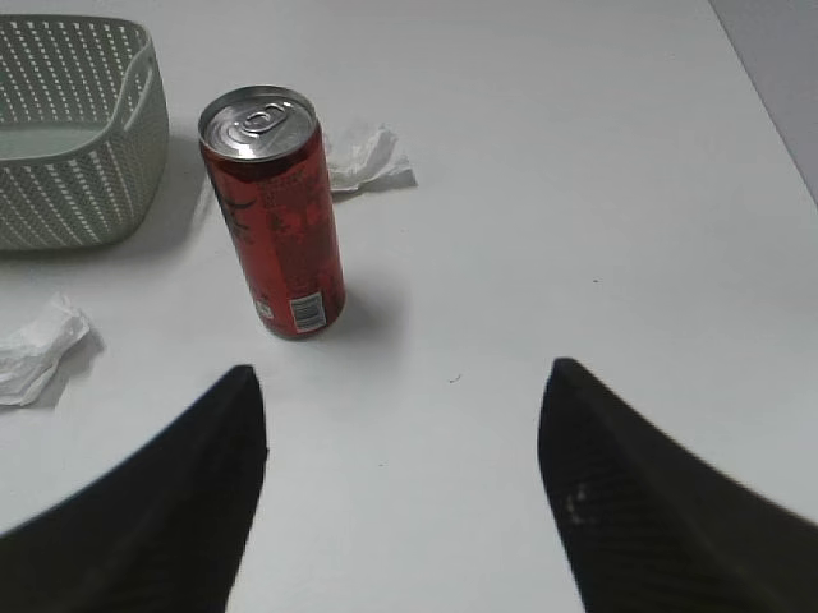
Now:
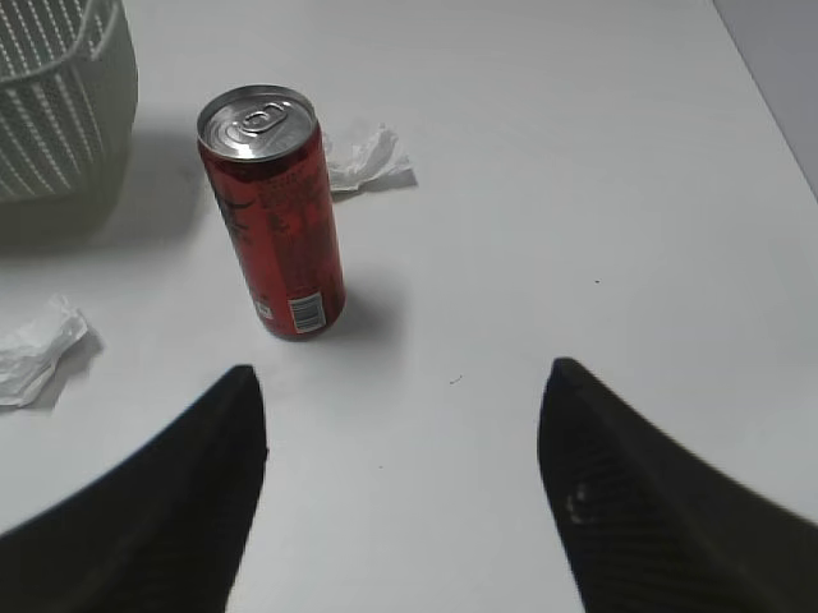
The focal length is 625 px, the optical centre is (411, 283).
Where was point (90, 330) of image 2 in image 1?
[91, 329]
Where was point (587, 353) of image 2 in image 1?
[585, 351]
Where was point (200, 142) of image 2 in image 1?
[201, 142]
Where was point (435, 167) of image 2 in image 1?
[434, 168]
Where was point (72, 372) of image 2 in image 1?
[73, 371]
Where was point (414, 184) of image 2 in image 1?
[414, 184]
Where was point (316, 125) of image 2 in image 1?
[316, 126]
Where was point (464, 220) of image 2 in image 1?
[463, 220]
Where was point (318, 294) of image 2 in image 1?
[319, 293]
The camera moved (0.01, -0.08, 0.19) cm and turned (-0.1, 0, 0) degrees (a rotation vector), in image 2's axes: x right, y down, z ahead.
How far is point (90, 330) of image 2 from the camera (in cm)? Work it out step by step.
In image 1: (91, 329)
Lens distortion: small
Without the rotation = (91, 329) rotated by (0.1, 0, 0) degrees = (91, 328)
Disparity in y = 328 - 330 = -2 px, too small to triangulate
Estimated depth ≈ 38.2 cm
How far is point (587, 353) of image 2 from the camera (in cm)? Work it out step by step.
In image 1: (585, 351)
Lens distortion: small
Without the rotation = (585, 351) rotated by (0.1, 0, 0) degrees = (585, 350)
Disparity in y = 350 - 353 = -3 px, too small to triangulate
Estimated depth ≈ 36.5 cm
